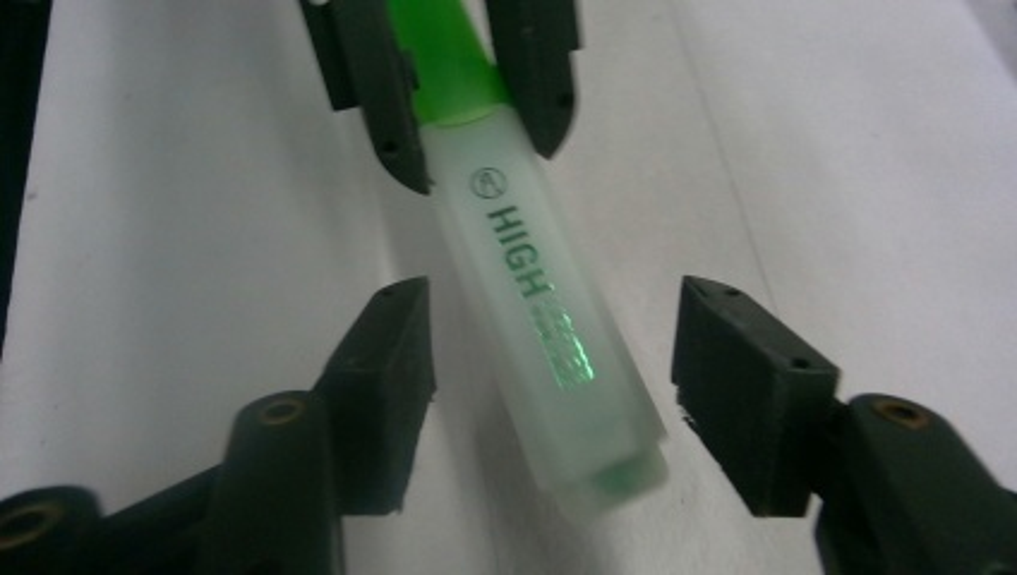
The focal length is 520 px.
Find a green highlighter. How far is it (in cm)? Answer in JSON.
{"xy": [588, 425], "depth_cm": 9.2}
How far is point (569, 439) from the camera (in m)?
0.092
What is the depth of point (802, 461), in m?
0.071
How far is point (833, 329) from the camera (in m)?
0.151
